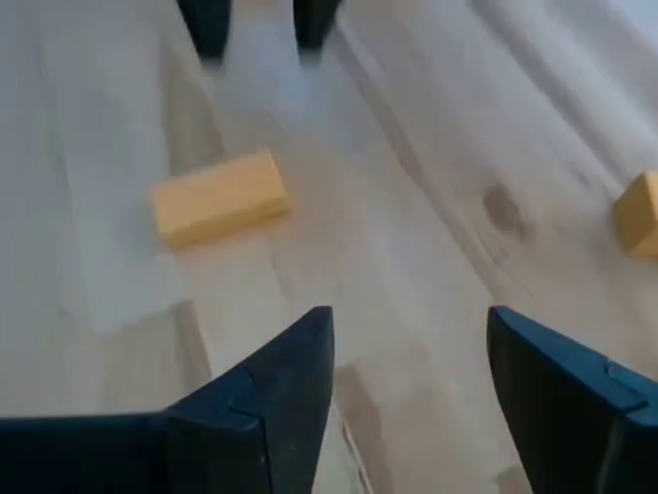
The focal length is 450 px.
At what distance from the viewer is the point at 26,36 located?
11.99 inches

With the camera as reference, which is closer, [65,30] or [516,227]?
[516,227]

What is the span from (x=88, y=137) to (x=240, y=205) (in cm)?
11.0

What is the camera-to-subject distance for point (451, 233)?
8.40 inches

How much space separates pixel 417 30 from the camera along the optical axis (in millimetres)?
280

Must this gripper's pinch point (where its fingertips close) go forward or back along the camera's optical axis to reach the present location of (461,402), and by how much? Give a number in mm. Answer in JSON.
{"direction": "forward", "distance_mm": 71}

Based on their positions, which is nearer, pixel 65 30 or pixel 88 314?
pixel 88 314

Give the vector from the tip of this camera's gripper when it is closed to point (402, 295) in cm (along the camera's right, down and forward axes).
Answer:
(1.2, 0.3, 9.5)

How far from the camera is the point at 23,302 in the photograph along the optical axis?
0.218m

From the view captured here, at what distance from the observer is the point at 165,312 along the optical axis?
20.9 cm

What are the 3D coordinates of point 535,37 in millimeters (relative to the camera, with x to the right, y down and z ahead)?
(131, -132, 270)

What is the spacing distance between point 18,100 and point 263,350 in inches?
10.95

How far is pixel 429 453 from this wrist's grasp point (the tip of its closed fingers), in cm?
9.1

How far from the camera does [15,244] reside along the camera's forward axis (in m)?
0.233

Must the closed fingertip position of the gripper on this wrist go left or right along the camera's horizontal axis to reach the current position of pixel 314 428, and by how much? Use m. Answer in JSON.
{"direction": "left", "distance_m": 0.025}

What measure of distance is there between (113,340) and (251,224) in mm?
79

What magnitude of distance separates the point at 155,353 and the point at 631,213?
0.224 m

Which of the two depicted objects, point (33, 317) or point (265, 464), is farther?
point (33, 317)

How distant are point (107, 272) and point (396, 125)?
0.164 m

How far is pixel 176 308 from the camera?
210 millimetres

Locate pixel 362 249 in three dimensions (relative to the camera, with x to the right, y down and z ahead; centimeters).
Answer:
(1.7, 0.1, 21.4)

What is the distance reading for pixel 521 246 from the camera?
207mm

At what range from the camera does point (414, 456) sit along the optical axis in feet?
0.563

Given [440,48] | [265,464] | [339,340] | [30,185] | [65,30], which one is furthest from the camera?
[65,30]

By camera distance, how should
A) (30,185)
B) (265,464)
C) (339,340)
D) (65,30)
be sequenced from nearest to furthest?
(265,464)
(339,340)
(30,185)
(65,30)

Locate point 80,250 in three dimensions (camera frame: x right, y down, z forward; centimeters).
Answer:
(-11.9, 0.2, 22.8)

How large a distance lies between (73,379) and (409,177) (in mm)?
178
